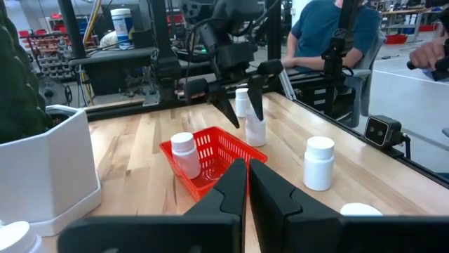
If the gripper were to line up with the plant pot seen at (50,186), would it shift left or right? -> left
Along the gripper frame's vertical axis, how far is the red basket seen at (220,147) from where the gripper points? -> down by 11.9 centimeters
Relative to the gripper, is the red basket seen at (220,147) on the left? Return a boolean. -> true
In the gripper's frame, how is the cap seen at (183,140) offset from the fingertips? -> left by 7.8 centimeters, then down by 8.4 centimeters, then forward by 23.2 centimeters
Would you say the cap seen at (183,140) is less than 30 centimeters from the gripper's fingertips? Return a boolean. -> true
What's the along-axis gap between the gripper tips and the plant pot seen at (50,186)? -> 14.0 centimeters
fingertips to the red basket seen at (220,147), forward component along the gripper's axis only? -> 28.2 centimeters
